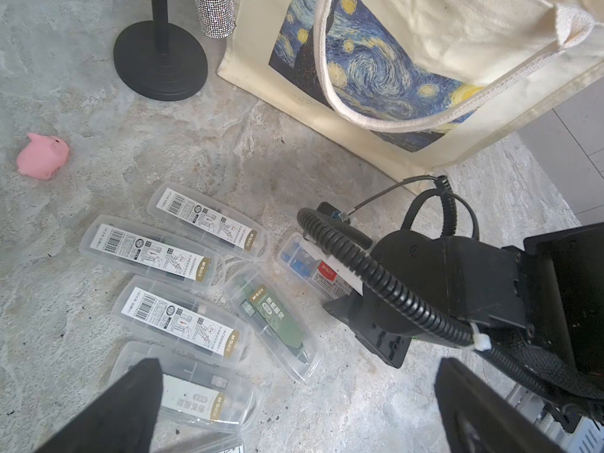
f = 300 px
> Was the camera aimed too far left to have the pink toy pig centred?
No
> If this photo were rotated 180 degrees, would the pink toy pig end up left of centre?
No
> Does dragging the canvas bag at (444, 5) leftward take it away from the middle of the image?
No
